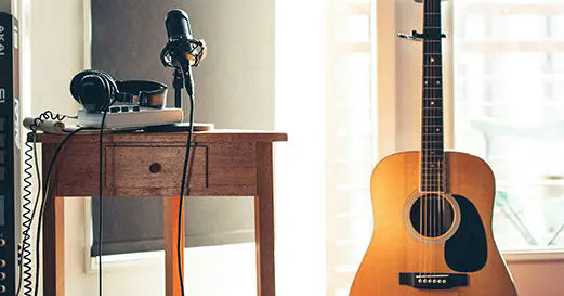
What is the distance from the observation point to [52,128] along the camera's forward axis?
223cm

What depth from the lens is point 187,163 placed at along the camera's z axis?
7.32 ft

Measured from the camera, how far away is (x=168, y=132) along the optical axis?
2236mm

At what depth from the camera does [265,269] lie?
89.7 inches

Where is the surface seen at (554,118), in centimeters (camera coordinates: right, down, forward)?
(91, -10, 308)

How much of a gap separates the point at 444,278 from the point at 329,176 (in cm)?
122

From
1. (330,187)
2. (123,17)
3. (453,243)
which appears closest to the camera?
(453,243)

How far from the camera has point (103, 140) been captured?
2216 mm

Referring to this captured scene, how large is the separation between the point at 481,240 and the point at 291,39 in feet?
3.20

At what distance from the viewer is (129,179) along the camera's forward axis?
88.2 inches

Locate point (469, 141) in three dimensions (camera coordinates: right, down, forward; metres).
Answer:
(0.62, -0.02, 3.08)

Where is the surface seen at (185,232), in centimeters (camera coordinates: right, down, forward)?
(-30, 26, 292)

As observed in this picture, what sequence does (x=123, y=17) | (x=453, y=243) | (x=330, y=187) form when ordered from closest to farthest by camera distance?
(x=453, y=243), (x=123, y=17), (x=330, y=187)

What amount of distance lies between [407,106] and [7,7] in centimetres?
124

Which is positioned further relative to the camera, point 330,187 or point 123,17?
point 330,187

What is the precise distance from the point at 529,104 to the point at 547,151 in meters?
0.17

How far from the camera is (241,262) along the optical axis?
2.98m

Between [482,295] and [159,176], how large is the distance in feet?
2.83

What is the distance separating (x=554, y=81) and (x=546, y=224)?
18.8 inches

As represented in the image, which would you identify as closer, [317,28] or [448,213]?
[448,213]

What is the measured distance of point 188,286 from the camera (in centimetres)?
290

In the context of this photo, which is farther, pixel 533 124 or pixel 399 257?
pixel 533 124

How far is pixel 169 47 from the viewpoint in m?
2.28
